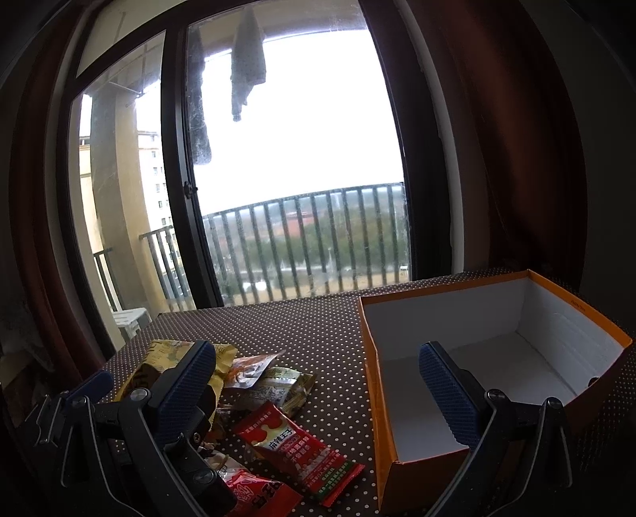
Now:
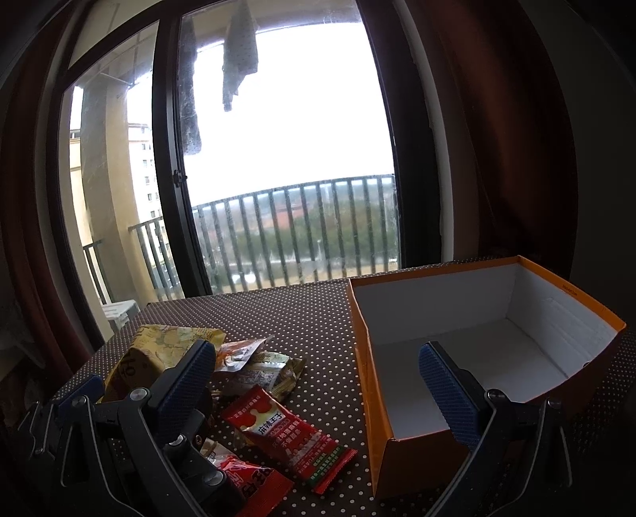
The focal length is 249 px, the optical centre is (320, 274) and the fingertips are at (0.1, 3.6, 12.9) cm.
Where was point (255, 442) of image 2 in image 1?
[265, 456]
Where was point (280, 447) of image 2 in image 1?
[290, 462]
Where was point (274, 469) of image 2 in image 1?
[283, 482]
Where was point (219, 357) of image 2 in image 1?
[231, 372]
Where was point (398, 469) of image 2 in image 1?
[403, 487]
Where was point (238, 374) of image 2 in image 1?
[250, 390]
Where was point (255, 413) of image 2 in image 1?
[266, 429]
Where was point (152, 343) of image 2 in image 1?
[164, 358]
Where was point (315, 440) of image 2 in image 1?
[324, 456]
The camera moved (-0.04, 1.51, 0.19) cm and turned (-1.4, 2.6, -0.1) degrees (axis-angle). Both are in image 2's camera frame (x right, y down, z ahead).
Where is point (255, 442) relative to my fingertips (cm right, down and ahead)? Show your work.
Same point in image 1: (265, 456)
Lens distortion: too large to triangulate
Depth by eye ≈ 19.9 cm
Right of the camera ≈ -6.4 cm
Down from the camera ≈ 16.7 cm
Offset = (right, down, depth) − fingertips = (-6.4, 16.7, 19.9) − (0.1, 3.6, 12.9) = (-6.5, 13.1, 7.0) cm
Would the fingertips close on that exact spot? no
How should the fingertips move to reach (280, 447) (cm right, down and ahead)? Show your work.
Same point in image 1: (290, 462)
Lens distortion: too large to triangulate
Depth by eye ≈ 19.0 cm
Right of the camera ≈ -3.7 cm
Down from the camera ≈ 16.3 cm
Offset = (right, down, depth) − fingertips = (-3.7, 16.3, 19.0) − (0.1, 3.6, 12.9) = (-3.8, 12.7, 6.1) cm
Would the fingertips close on that exact spot? no
